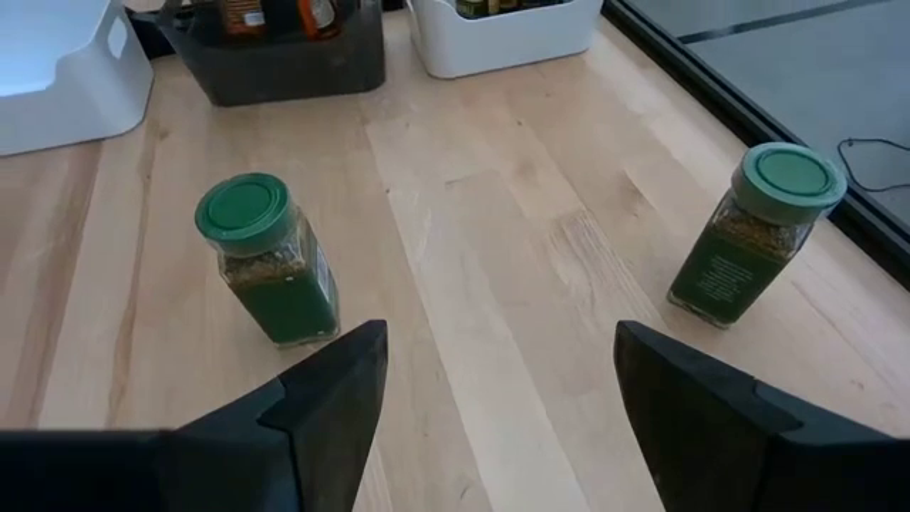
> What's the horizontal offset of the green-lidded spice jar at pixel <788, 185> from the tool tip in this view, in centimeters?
Just about 14.1 cm to the right.
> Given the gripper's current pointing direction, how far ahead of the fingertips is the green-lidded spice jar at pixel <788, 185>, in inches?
About 4.4 in.
